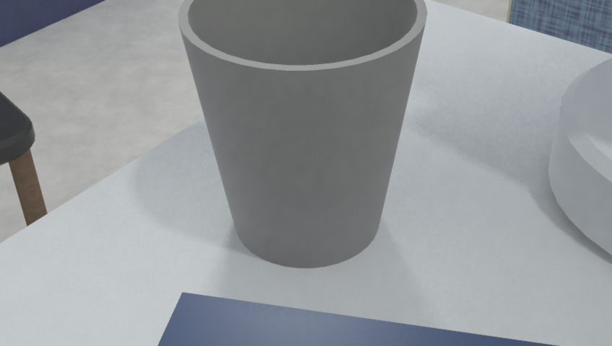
**Question:** camera to the cup at 304,119 distance pls
Report lengths in centimetres. A rough figure will do.
**Answer:** 24

**Question:** Tell me the distance from the viewpoint to pixel 429,337. Report lengths in centimetres. A rough figure will do.
**Answer:** 20

**Question:** How far from the camera would you say pixel 543,298 is (centimetres)? A rough figure will do.
**Answer:** 27

